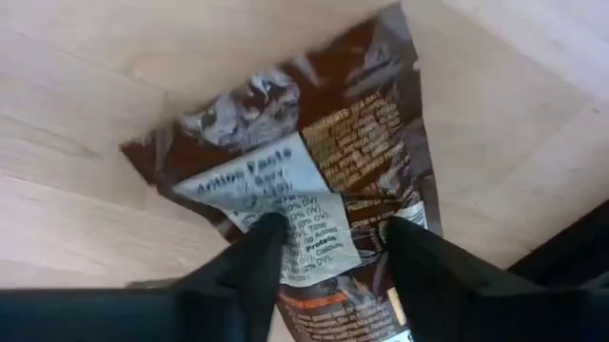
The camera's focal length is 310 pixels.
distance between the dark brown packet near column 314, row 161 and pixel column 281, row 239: 1.0 inches.
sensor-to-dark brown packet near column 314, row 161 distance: 3.4 inches.
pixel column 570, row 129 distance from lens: 3.5 inches.
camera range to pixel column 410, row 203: 3.8 inches.
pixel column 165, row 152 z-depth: 3.4 inches.
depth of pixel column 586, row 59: 3.0 inches.
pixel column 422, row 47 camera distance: 2.9 inches.
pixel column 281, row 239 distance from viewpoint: 3.5 inches.
